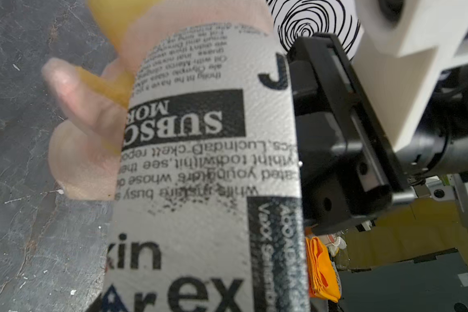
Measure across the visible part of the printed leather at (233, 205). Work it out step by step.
Actual size ≈ 5.7 cm
Endpoints: (114, 205), (301, 205)
Size in the image = 301 - 114 = 187 px
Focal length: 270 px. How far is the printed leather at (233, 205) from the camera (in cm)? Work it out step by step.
Depth = focal length × actual size / size in the image = 270 × 5.7 / 187 = 8.2 cm
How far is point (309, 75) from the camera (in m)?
0.14
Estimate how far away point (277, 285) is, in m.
0.07
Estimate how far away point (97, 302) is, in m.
0.08
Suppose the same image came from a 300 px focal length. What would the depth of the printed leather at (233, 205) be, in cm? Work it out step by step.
Depth = focal length × actual size / size in the image = 300 × 5.7 / 187 = 9.1 cm
